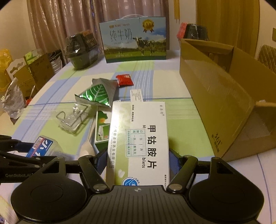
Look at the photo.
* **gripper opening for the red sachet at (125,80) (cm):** 4.4
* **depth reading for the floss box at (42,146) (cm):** 16.9
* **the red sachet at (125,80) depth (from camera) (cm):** 38.2
